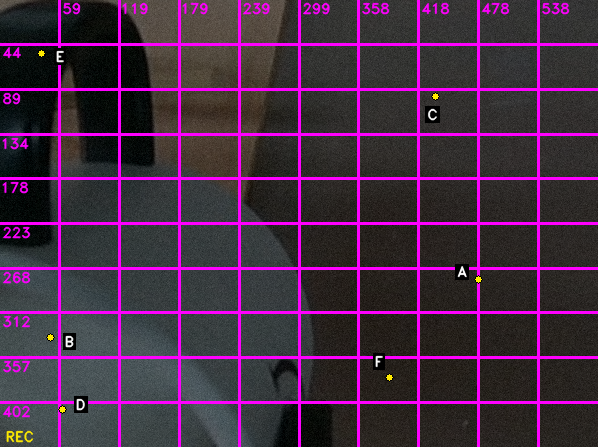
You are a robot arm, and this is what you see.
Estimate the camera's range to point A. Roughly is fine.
48 cm
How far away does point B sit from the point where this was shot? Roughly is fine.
20 cm
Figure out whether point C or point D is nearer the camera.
point D
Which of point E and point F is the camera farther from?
point F
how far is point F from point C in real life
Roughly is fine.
16 cm
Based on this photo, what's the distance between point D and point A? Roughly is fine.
31 cm
